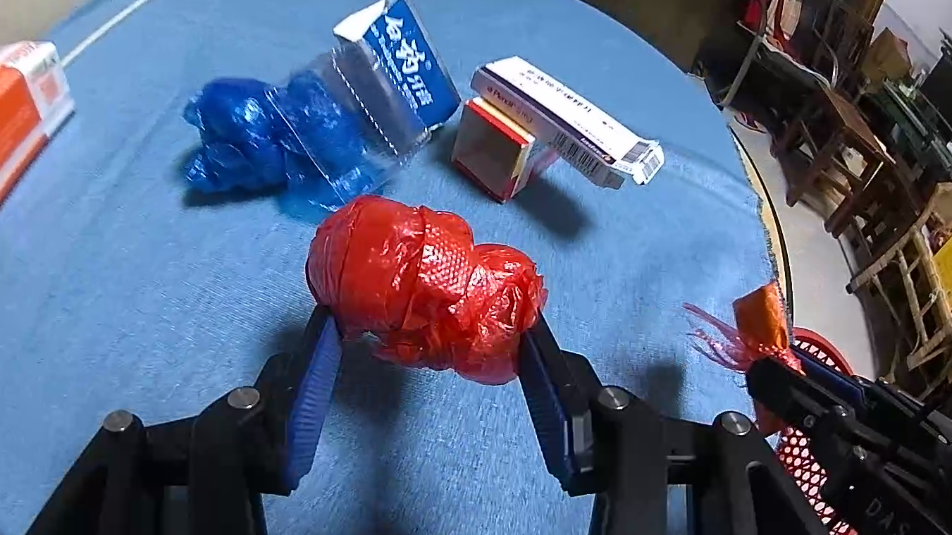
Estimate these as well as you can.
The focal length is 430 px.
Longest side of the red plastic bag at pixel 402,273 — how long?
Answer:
About 62 mm
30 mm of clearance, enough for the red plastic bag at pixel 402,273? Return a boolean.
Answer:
False
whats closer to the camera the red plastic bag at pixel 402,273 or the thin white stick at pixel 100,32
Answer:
The red plastic bag
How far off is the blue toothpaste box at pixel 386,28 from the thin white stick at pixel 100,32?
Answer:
About 386 mm
